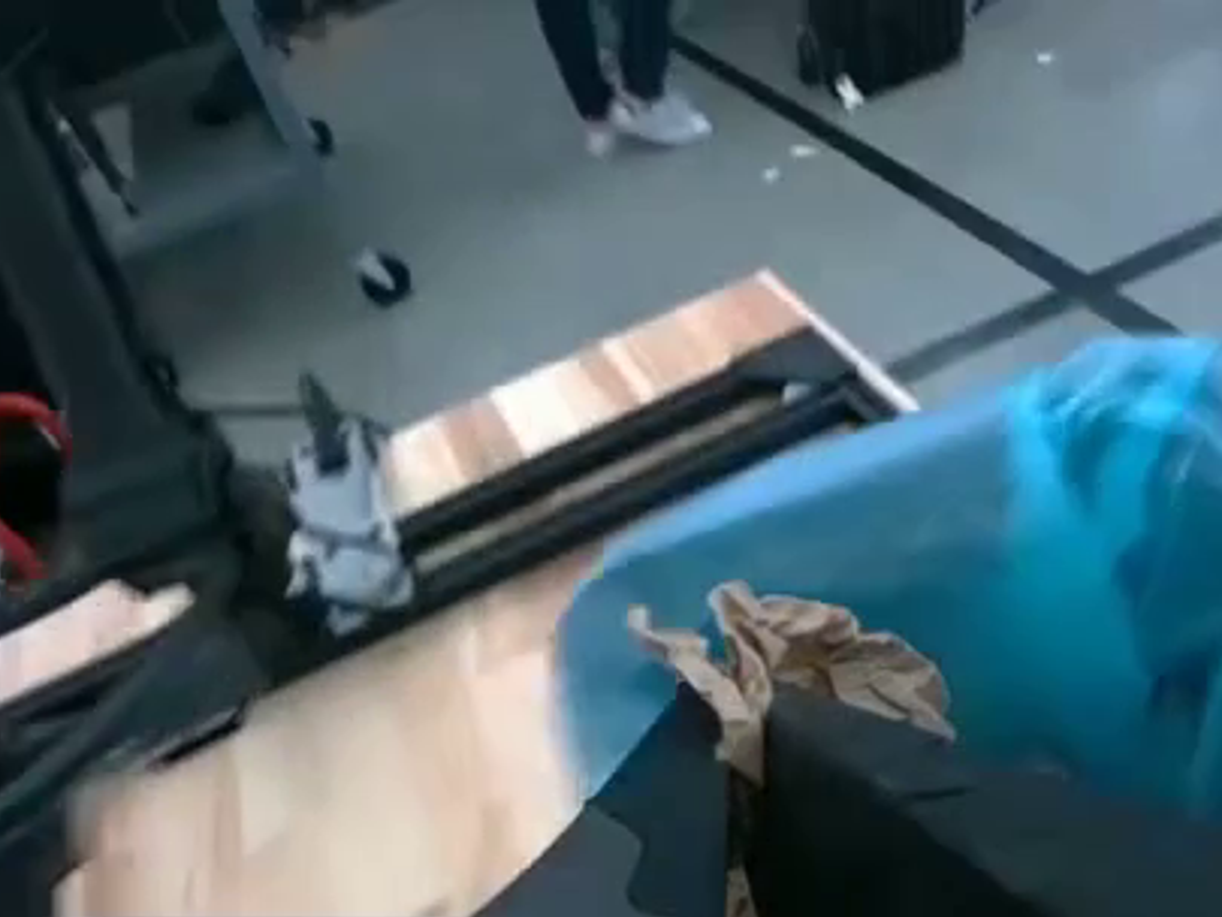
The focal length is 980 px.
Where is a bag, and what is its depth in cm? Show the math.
Pixel: (879, 43)
Opposite edges: (798, 48), (961, 48)
Size in the image = 961 − 798 = 163 px
Actual size ≈ 45.2 cm
Distance from the camera = focal length × actual size / size in the image = 980 × 45.2 / 163 = 271.8 cm
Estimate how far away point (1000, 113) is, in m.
2.462
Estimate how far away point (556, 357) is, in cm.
210.8
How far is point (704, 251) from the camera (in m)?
2.276
